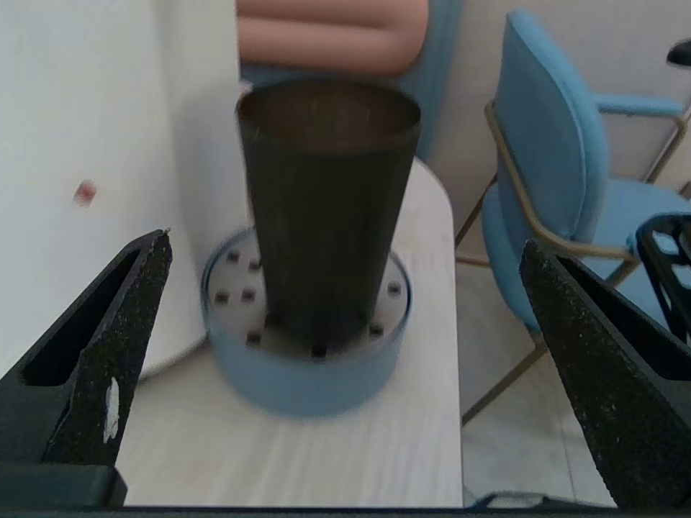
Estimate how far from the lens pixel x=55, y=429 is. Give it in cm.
6.9
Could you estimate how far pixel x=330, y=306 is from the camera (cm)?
24.4
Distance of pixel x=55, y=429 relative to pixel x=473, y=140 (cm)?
130.6
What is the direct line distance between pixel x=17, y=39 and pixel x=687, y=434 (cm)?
20.9
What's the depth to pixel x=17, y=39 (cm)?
15.1
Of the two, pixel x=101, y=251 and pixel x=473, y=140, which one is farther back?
pixel x=473, y=140
